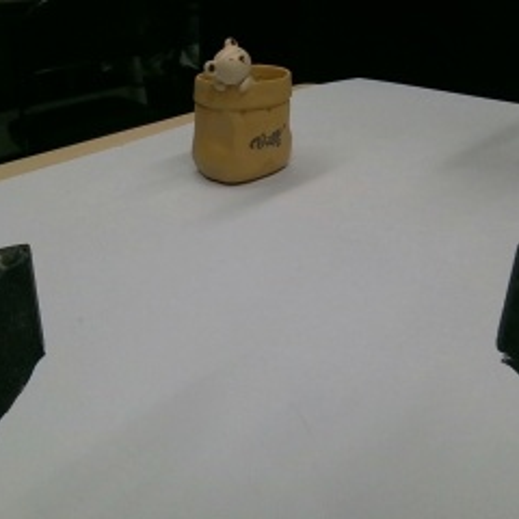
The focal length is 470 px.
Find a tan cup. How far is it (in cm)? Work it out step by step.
Pixel: (243, 135)
Edges: (195, 124), (288, 124)
Apparent size = 288 − 195 = 93 px
True size ≈ 7.5 cm
Distance from the camera = focal length × true size ÷ apparent size = 470 × 7.5 ÷ 93 = 37.9 cm
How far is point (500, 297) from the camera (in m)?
0.248
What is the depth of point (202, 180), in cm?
39.4
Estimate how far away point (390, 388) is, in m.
0.199
